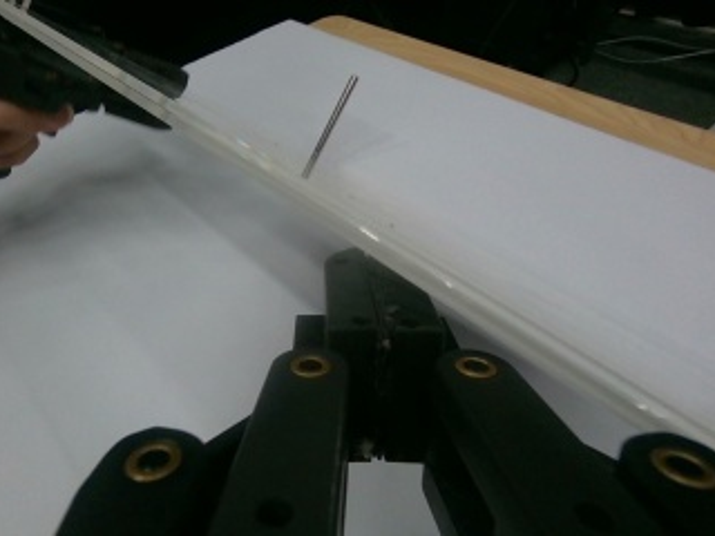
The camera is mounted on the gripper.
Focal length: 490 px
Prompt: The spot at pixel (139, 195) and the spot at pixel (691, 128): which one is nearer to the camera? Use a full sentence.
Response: Between the spot at pixel (691, 128) and the spot at pixel (139, 195), the nearer to the camera turns out to be the spot at pixel (139, 195).

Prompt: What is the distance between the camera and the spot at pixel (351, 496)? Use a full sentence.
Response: The scene depth at the spot at pixel (351, 496) is 21.7 cm.

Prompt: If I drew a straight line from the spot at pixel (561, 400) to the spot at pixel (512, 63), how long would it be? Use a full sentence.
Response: Between the spot at pixel (561, 400) and the spot at pixel (512, 63), the distance is 151.5 cm.

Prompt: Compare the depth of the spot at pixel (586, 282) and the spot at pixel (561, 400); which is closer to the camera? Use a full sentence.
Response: Of the spot at pixel (586, 282) and the spot at pixel (561, 400), the one in front from the camera's view is the spot at pixel (561, 400).

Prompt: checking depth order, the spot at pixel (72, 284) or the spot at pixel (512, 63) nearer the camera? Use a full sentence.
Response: Between the spot at pixel (512, 63) and the spot at pixel (72, 284), the nearer to the camera turns out to be the spot at pixel (72, 284).

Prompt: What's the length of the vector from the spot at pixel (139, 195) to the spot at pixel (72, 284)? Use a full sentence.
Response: The distance separating the spot at pixel (139, 195) and the spot at pixel (72, 284) is roughly 9.2 cm.

